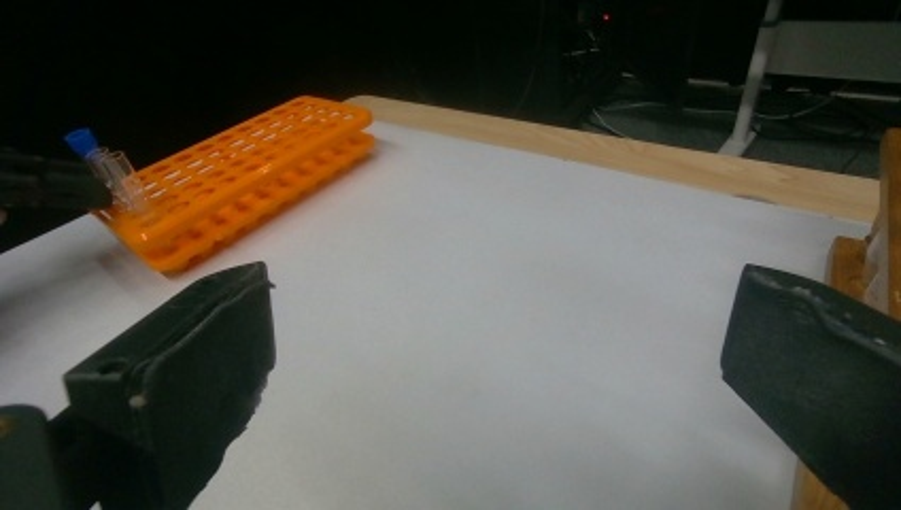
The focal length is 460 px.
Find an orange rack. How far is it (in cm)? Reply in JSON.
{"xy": [224, 185], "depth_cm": 38.2}
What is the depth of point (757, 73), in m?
1.371
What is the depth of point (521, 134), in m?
0.520
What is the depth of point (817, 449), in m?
0.069
